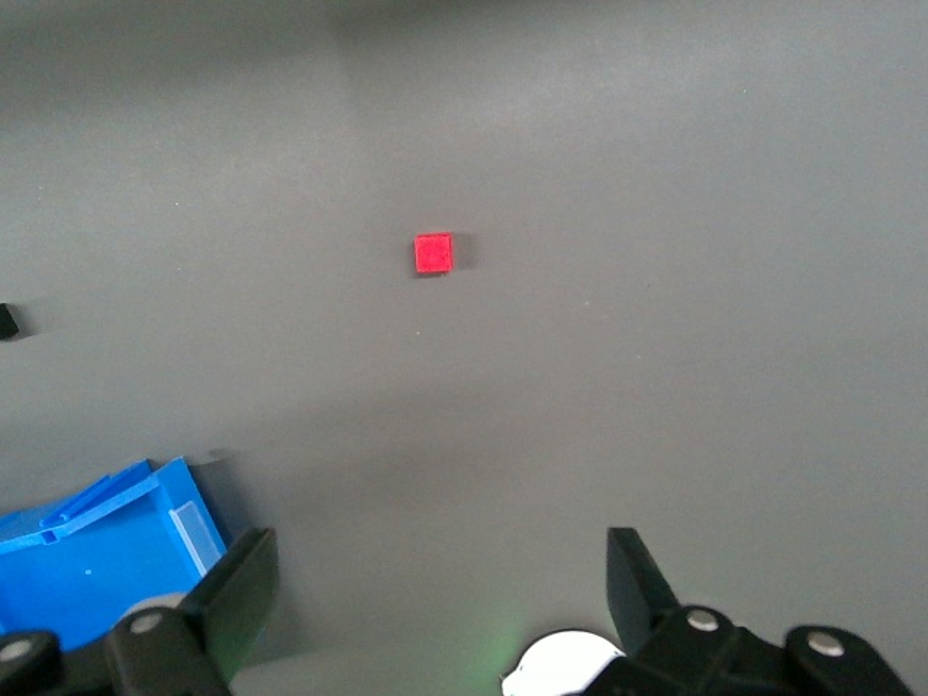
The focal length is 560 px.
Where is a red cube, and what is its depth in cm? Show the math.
Position in the image: (431, 253)
Edges: (433, 232), (433, 276)
Span in pixels = 276 − 232 = 44 px
Actual span ≈ 4.4 cm
Depth = focal length × actual span ÷ span in pixels = 560 × 4.4 ÷ 44 = 56.0 cm
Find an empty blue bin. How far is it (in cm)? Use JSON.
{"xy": [100, 537], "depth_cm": 70.3}
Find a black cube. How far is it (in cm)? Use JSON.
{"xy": [7, 319], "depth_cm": 63.5}
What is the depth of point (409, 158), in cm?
58.3
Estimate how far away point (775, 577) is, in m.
0.713
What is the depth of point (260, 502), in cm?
69.7
